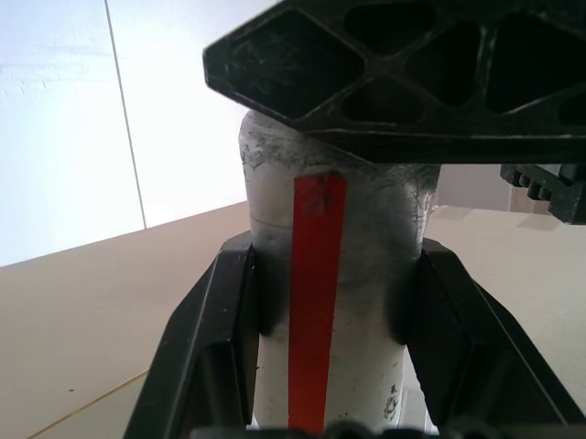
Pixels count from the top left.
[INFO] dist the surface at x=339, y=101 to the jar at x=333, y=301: 1.5 inches
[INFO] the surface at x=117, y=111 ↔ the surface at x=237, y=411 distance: 28.0 inches
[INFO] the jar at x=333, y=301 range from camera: 2.9 inches
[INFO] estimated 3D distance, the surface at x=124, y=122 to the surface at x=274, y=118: 27.7 inches
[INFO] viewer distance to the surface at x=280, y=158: 2.6 inches
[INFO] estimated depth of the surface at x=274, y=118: 2.4 inches
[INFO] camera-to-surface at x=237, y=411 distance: 2.6 inches
